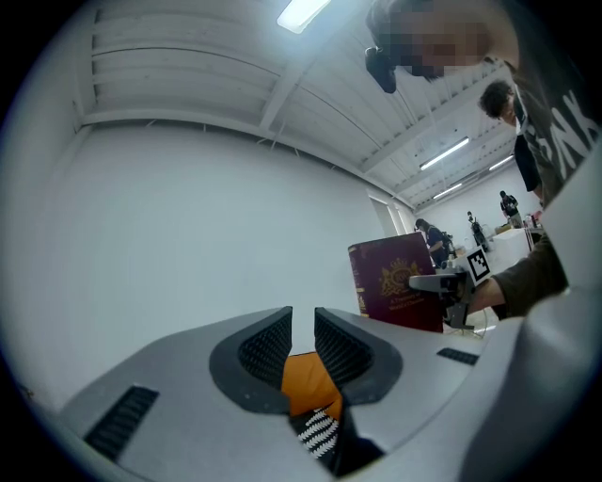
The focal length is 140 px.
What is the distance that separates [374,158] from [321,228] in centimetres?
178.1

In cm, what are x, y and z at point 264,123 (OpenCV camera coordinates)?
(-36.6, -112.7, 112.5)

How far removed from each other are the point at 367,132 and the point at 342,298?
2168mm

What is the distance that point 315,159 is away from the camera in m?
1.899

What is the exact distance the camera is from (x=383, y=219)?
297.6 cm

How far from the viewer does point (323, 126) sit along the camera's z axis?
1.463 m

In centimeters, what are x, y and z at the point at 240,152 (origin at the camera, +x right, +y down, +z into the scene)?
(-59.9, -83.8, 117.8)

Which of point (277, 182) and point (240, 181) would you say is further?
point (277, 182)

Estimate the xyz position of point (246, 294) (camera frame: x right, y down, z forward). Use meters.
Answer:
(-0.344, 0.336, 0.812)

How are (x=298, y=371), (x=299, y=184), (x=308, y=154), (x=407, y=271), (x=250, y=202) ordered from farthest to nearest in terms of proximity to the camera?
(x=308, y=154) → (x=299, y=184) → (x=250, y=202) → (x=298, y=371) → (x=407, y=271)

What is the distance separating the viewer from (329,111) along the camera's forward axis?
4.172 feet

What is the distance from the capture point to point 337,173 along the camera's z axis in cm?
210.0

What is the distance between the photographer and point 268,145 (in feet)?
4.734

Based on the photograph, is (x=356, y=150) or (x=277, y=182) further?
(x=356, y=150)

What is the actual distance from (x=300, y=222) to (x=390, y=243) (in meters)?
1.074

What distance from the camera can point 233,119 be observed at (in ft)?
3.269

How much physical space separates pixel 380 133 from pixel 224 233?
2388 millimetres

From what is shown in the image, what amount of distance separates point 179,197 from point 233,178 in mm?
452

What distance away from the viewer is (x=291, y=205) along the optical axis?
1288 mm

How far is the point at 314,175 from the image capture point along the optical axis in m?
1.713

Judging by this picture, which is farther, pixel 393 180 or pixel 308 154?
pixel 393 180

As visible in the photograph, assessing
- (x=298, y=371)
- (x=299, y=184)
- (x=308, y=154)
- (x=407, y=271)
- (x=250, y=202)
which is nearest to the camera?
(x=407, y=271)

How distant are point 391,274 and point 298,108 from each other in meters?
1.760
